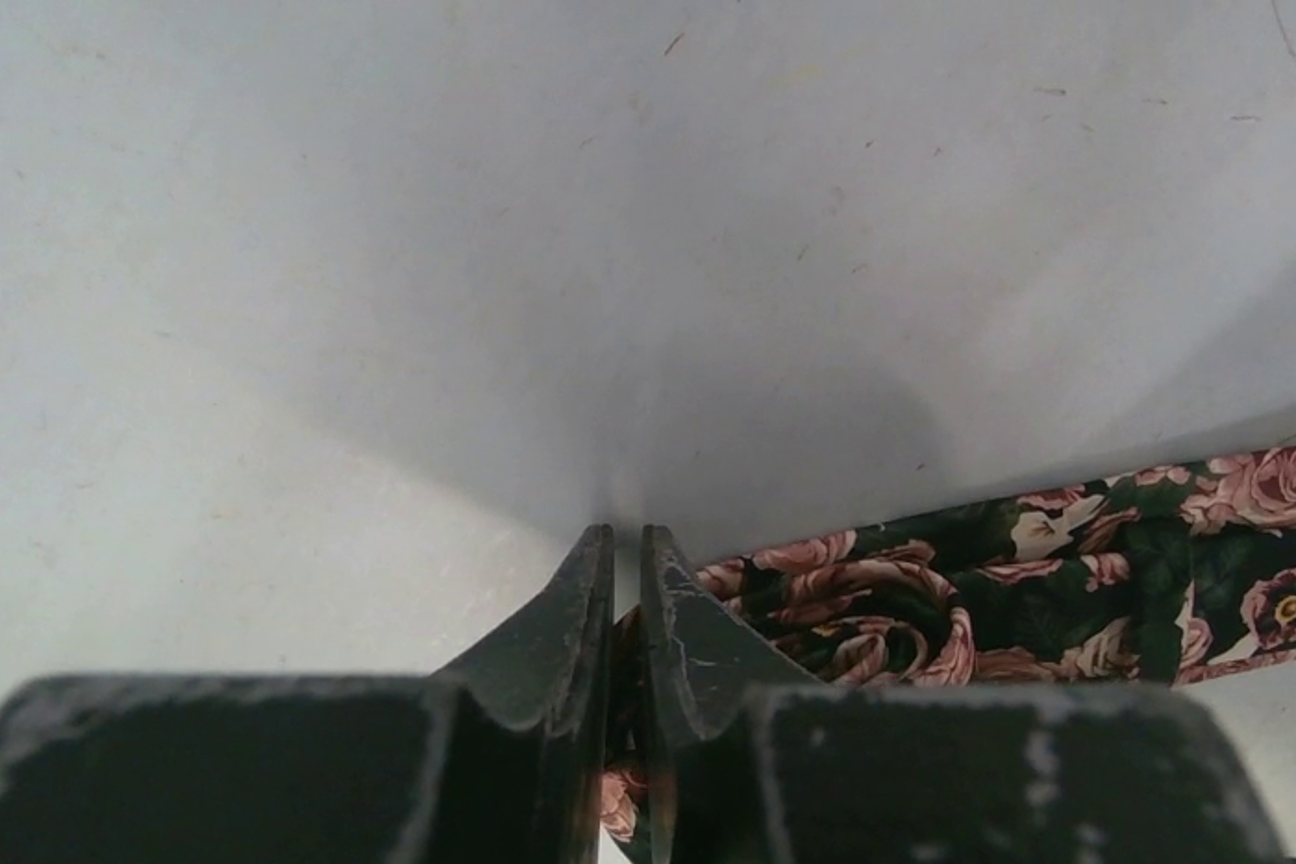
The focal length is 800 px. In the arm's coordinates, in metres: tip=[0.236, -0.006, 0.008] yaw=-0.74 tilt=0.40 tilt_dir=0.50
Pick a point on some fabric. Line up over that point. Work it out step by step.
Fabric: pixel (1171, 574)
Where the gripper would land: (619, 530)
Error right in the image ≈ 0.111 m
Error up in the image ≈ -0.013 m
Image right, in the arm's axes = (cos(yaw), sin(yaw)) = (cos(-0.74), sin(-0.74)) = (0.738, -0.674)
Image up, in the arm's axes = (-sin(yaw), cos(yaw)) = (0.674, 0.738)
Move = error right · image right + error up · image up = 0.111 · (0.738, -0.674) + (-0.013) · (0.674, 0.738) = (0.073, -0.084) m
Target = tip + move = (0.236, -0.006) + (0.073, -0.084) = (0.309, -0.090) m
Length of the move = √(0.073² + (-0.084)²) = 0.111 m
Lined up already (within 0.02 m)? 0.111 ≥ 0.02, so no
